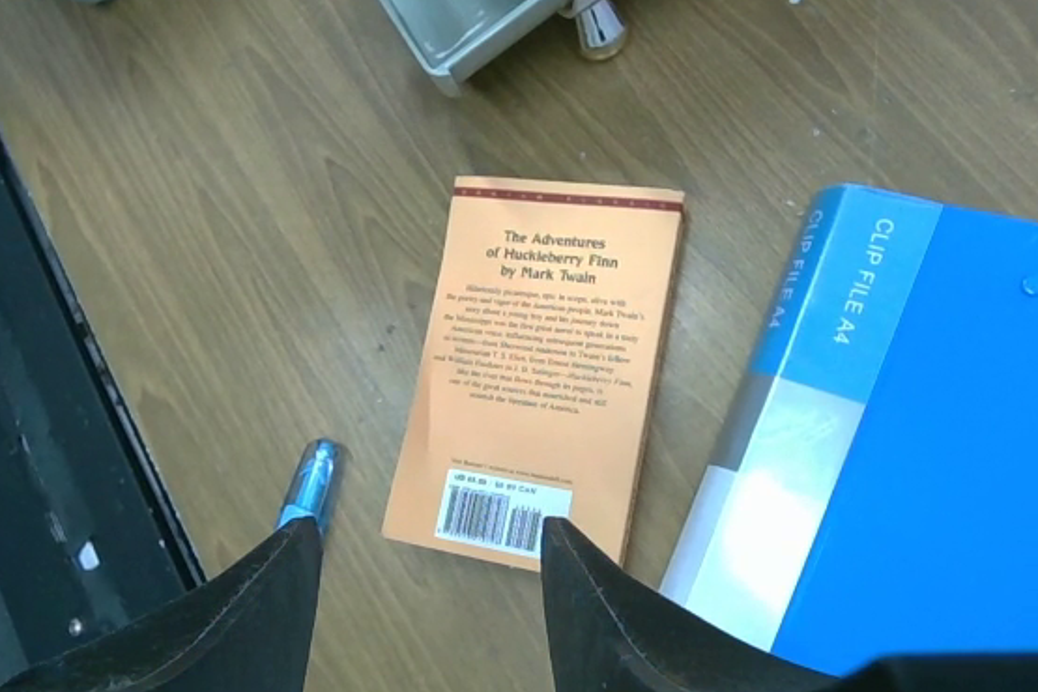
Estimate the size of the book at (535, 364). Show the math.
True size ≈ 17.3 cm
Opposite edges: (500, 561), (568, 184)
Size in the image = √((568 - 500)² + (561 - 184)²) = 383 px
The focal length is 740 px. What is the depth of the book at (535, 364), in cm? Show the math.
Depth = focal length · true size / size in the image = 740 · 17.3 / 383 = 33.4 cm
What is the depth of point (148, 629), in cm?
9.1
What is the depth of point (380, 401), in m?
0.381
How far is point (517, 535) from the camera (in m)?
0.325
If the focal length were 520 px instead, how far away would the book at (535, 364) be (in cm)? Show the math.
Depth = focal length · true size / size in the image = 520 · 17.3 / 383 = 23.5 cm
